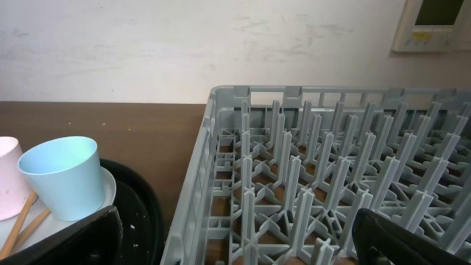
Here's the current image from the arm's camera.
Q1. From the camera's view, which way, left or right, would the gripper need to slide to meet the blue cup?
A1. Left.

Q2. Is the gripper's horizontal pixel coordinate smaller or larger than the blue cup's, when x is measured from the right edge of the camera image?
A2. Smaller.

